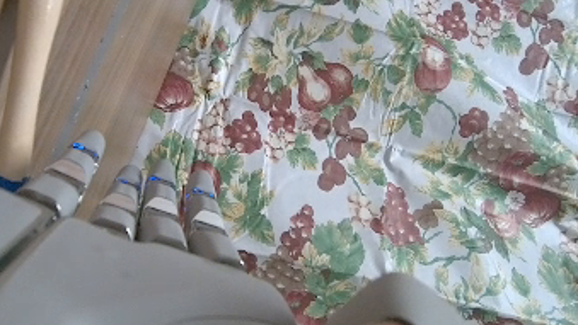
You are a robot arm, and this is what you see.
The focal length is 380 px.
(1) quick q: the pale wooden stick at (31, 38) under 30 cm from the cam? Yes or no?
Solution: Yes
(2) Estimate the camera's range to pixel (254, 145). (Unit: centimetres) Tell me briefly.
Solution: Pixel (254, 145) appears at a camera distance of 55.7 cm.
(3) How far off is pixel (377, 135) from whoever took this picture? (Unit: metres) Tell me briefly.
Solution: Pixel (377, 135) has a depth from the camera of 0.628 m.
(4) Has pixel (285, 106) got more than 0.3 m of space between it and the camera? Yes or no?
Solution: Yes
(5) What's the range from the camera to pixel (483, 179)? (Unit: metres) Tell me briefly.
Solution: The depth of pixel (483, 179) is 0.665 m.
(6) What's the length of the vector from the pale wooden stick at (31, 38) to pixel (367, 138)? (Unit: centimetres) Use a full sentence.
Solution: The direct distance between the pale wooden stick at (31, 38) and pixel (367, 138) works out to 53.3 cm.
